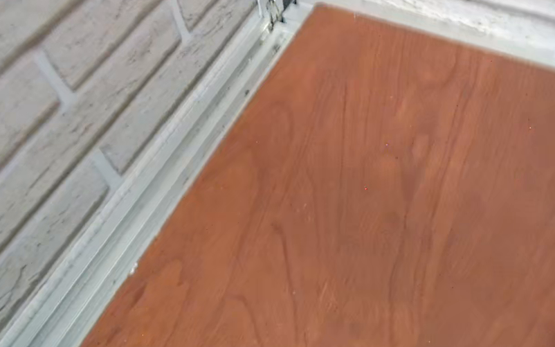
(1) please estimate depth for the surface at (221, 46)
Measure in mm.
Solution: 443 mm
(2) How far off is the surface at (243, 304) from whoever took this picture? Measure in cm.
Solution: 32.2 cm
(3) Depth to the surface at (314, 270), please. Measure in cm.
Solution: 32.3 cm
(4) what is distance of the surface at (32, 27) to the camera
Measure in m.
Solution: 0.280 m
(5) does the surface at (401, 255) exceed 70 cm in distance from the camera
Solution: no
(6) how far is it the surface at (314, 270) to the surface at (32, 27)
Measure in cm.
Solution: 21.8 cm
